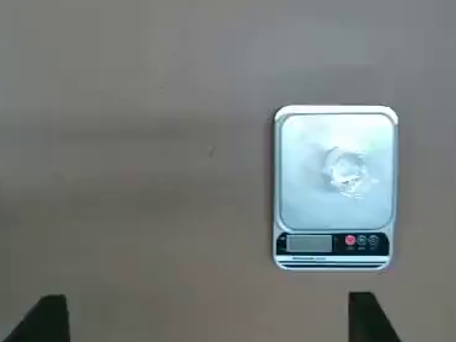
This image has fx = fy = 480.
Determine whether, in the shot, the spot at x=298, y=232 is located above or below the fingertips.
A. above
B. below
A
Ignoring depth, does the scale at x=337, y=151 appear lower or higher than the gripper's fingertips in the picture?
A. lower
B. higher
B
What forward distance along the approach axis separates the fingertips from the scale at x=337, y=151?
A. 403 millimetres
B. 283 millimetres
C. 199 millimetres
A
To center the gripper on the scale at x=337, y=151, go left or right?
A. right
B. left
A
